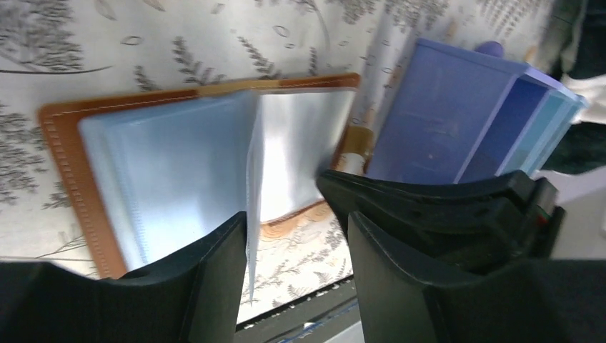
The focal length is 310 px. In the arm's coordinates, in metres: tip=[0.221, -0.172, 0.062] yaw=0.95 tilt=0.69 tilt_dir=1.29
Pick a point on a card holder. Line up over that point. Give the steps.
Card holder: pixel (59, 116)
Where the gripper would land: (251, 167)
Offset right in the picture ≈ -0.072 m
Offset up in the picture ≈ 0.053 m
Picture right, in the arm's axes = (cos(yaw), sin(yaw)) = (cos(0.95), sin(0.95)) = (0.582, 0.813)
Picture up, in the arm's axes = (-sin(yaw), cos(yaw)) = (-0.813, 0.582)
Move = offset right × picture right + offset up × picture up = -0.072 × (0.582, 0.813) + 0.053 × (-0.813, 0.582) = (-0.085, -0.028) m
New position = tip + move = (0.221, -0.172) + (-0.085, -0.028) = (0.136, -0.200) m
Distance to move = √((-0.085)² + (-0.028)²) = 0.089 m
Already lined up (within 0.02 m)? 0.089 ≥ 0.02, so no
